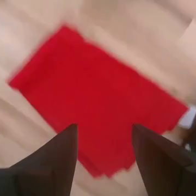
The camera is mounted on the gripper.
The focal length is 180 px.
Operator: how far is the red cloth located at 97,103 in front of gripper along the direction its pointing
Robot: 15.2 cm
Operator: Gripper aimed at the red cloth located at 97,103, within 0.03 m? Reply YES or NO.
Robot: NO
